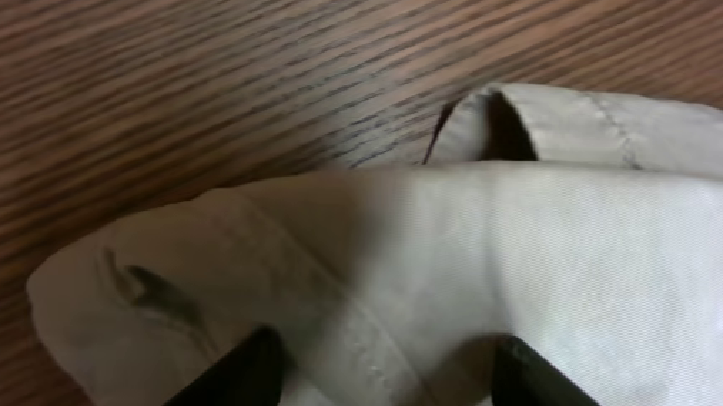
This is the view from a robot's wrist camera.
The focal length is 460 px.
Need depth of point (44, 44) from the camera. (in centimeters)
11.2
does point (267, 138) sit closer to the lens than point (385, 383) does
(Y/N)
N
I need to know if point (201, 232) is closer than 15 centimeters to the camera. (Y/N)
Y
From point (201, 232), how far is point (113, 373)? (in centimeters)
4.2
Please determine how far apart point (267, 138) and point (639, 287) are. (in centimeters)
9.7
